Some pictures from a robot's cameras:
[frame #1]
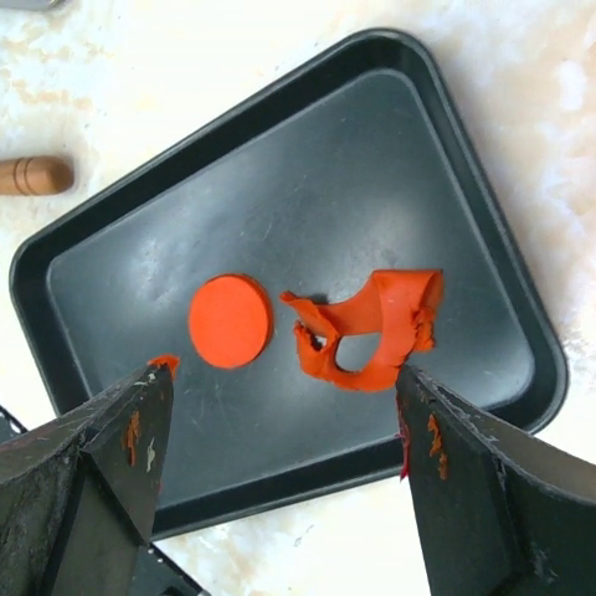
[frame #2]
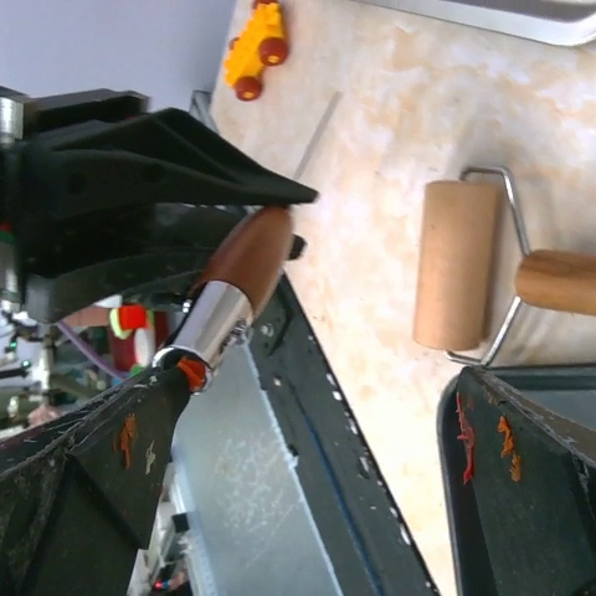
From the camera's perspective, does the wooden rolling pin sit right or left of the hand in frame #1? left
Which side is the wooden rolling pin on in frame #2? right
